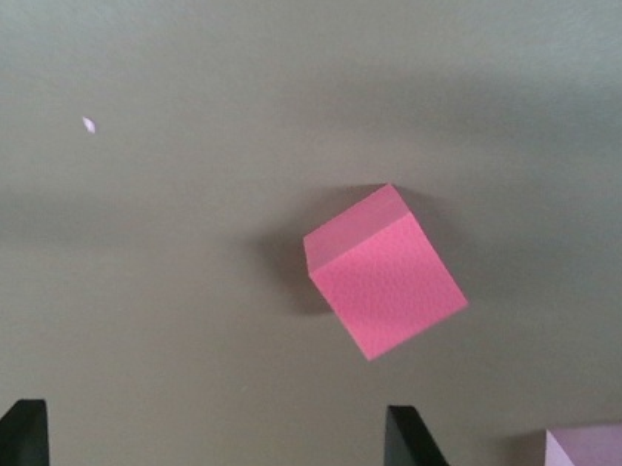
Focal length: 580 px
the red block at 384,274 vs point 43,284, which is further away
Point 43,284

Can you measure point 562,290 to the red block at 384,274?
Roughly 14.4cm

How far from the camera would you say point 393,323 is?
Roughly 29.9cm

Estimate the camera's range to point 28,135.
Roughly 31.2cm

